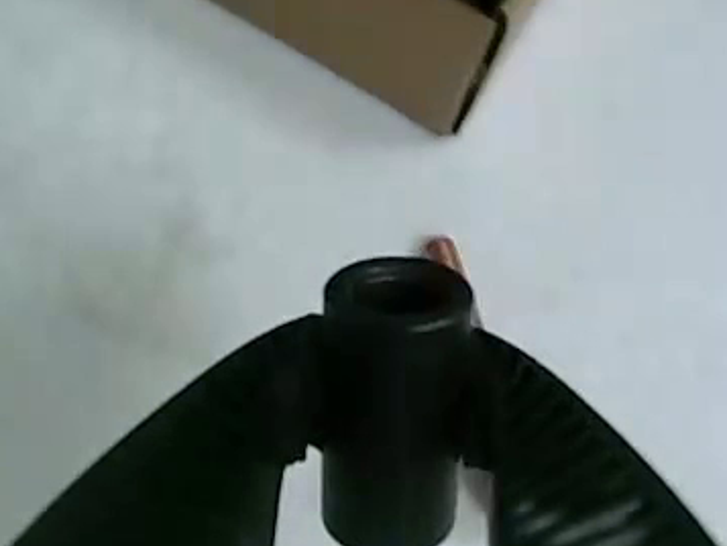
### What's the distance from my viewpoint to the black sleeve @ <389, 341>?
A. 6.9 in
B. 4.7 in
B

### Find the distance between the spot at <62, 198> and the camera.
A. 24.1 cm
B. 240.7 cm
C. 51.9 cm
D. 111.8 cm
A

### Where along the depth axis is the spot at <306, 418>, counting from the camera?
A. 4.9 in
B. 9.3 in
A

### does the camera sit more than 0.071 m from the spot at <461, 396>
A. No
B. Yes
B

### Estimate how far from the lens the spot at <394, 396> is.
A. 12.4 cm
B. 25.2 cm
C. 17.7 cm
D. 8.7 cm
A

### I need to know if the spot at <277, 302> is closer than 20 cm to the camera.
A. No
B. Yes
A

